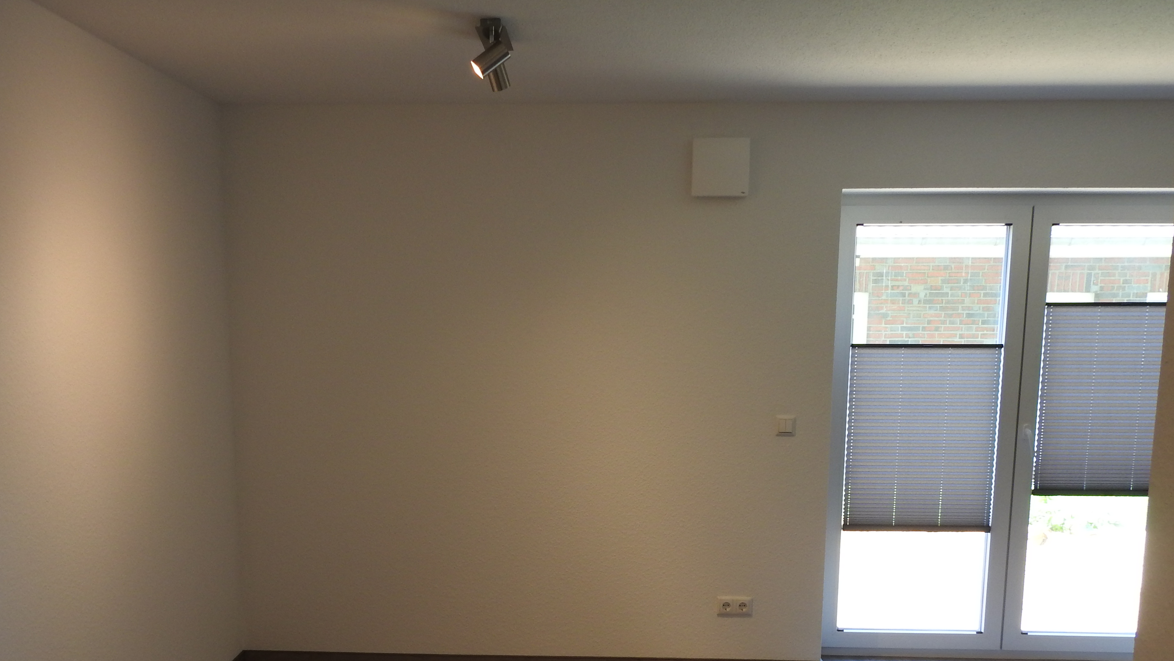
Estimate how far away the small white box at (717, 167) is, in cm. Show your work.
Edges: (691, 167), (750, 167)
Physical span ≈ 23.9 cm
Span in pixels = 750 - 691 = 59 px
Focal length ≈ 1030 px
Distance from the camera = focal length × physical span / span in pixels = 1030 × 23.9 / 59 = 417.2 cm
